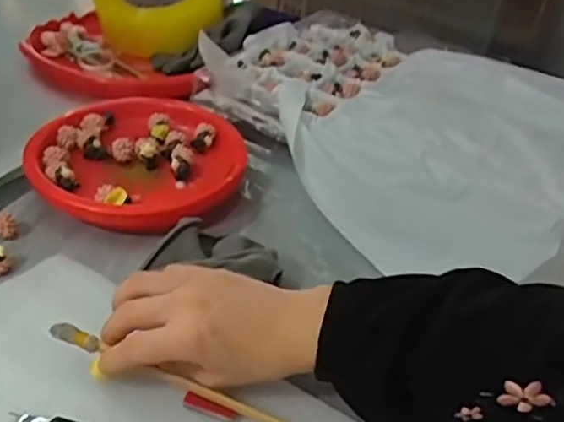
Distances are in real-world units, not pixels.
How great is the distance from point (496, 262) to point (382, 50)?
0.354 meters

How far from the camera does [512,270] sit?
49.0 centimetres

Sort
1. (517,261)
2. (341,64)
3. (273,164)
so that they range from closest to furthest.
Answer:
(517,261)
(273,164)
(341,64)

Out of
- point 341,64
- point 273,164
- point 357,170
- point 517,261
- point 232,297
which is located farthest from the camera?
point 341,64

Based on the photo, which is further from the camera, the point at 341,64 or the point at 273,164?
the point at 341,64

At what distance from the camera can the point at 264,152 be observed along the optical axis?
0.648m

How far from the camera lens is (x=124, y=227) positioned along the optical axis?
514 millimetres

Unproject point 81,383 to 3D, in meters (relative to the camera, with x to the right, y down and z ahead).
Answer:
(-0.122, 0.105, 0.392)

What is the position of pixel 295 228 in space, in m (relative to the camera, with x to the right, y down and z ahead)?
(0.011, 0.015, 0.552)

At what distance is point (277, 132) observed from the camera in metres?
0.633

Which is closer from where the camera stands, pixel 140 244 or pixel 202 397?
pixel 202 397

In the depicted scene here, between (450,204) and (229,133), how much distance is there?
0.225m

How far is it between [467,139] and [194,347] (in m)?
0.330

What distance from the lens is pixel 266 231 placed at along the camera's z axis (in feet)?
1.838

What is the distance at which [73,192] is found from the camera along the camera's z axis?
52.2cm

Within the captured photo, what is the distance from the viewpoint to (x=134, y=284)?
394 millimetres

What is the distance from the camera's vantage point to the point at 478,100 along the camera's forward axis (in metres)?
0.629

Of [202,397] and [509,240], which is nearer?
[202,397]

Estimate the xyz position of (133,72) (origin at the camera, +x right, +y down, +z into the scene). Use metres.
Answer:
(-0.173, -0.162, 0.754)

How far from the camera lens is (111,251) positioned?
0.518 metres

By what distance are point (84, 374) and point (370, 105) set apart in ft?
1.198

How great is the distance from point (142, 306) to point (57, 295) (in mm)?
106

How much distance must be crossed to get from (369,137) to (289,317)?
0.256m
